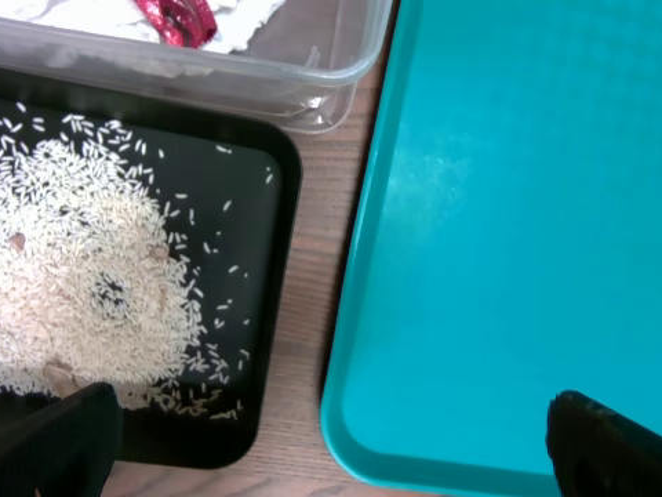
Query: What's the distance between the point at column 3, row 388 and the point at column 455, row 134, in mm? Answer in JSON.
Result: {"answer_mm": 311}
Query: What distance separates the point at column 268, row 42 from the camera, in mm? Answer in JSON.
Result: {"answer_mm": 258}
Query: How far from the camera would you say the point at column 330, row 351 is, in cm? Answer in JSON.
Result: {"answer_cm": 28.5}
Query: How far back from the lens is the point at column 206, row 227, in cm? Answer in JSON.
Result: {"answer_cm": 26.7}
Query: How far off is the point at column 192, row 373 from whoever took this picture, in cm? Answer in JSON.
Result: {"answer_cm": 27.3}
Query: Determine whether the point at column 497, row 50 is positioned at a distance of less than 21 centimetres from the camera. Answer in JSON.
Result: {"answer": false}
